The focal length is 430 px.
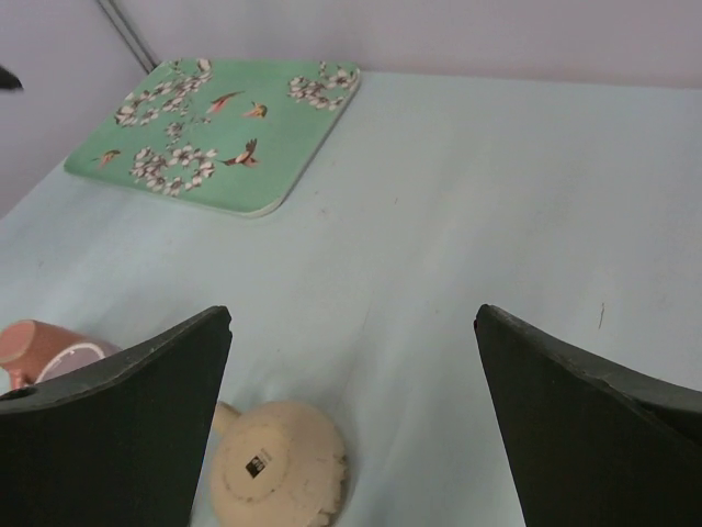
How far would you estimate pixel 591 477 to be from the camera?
0.255 feet

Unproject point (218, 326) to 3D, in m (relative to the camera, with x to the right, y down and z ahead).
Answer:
(-0.044, 0.020, 0.139)

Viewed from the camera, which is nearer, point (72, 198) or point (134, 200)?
point (134, 200)

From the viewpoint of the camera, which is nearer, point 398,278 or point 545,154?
point 398,278

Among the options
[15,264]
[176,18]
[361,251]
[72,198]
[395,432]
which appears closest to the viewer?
[395,432]

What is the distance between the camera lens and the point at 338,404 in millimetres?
379

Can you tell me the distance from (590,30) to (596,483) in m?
0.552

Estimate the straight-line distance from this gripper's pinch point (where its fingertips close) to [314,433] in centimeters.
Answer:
17.9

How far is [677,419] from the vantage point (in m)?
0.056

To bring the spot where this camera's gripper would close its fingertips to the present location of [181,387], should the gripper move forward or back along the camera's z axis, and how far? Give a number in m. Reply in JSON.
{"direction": "back", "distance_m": 0.040}

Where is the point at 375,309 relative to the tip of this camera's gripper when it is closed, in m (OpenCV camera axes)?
(0.021, 0.025, 0.273)

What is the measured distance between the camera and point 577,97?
0.510 m

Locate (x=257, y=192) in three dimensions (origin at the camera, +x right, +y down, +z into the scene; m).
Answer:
(-0.128, -0.096, 0.558)

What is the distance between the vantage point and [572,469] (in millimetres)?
84

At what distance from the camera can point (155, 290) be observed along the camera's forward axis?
20.23 inches

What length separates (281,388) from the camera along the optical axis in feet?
1.319

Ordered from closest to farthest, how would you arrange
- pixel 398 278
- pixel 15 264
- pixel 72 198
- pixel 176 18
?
1. pixel 398 278
2. pixel 15 264
3. pixel 72 198
4. pixel 176 18

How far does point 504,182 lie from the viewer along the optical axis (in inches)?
18.42

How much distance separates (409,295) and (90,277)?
423mm

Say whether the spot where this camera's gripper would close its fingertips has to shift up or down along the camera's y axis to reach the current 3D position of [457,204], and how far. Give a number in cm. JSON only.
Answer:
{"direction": "up", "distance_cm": 8.4}

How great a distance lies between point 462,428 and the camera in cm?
34.2

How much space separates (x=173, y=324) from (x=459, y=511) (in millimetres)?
344

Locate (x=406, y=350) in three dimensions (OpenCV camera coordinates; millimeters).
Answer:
(46, 77, 390)

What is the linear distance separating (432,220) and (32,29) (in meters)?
0.762

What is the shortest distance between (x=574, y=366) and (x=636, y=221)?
1.268 ft

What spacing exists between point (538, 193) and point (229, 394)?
372mm

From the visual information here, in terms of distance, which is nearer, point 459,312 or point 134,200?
point 459,312
